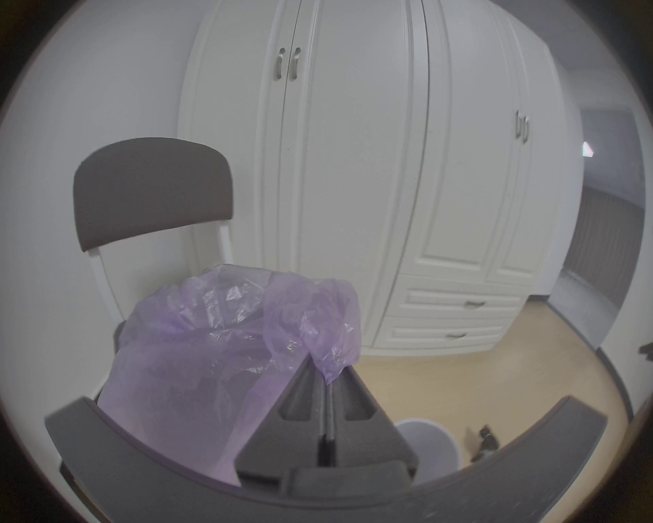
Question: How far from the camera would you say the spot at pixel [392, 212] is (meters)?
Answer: I'd estimate 0.486 m.

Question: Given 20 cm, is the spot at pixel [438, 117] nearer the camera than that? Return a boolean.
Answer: false

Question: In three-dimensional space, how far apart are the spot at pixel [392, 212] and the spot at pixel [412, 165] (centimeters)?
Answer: I get 14.7 cm.

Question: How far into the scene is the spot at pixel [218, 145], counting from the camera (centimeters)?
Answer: Roughly 42.6 cm from the viewpoint.

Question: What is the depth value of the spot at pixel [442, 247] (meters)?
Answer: It's roughly 0.516 m from the lens.

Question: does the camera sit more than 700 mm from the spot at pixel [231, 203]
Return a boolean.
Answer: false

